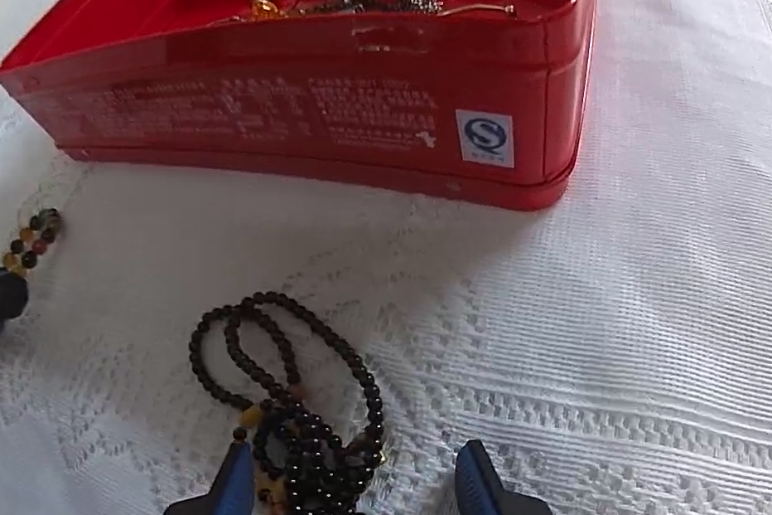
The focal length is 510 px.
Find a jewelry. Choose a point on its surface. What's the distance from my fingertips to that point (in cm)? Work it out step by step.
Where the fingertips would meet: pixel (357, 465), depth ~ 12.9 cm
Jewelry: pixel (315, 490), depth ~ 12.5 cm
Forward = object depth - fingertip depth = 12.5 - 12.9 = -0.4 cm
Right of the fingertips ~ -1.1 cm
Down from the fingertips ~ 0.6 cm
Total distance = sqrt(forward**2 + right**2 + down**2) = sqrt((-0.4)**2 + (-1.1)**2 + 0.6**2) = 1.3 cm
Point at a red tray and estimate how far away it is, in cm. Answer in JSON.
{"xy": [140, 67], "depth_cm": 14.2}
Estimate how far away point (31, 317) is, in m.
0.191
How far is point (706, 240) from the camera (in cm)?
12.4
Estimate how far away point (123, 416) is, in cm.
15.5
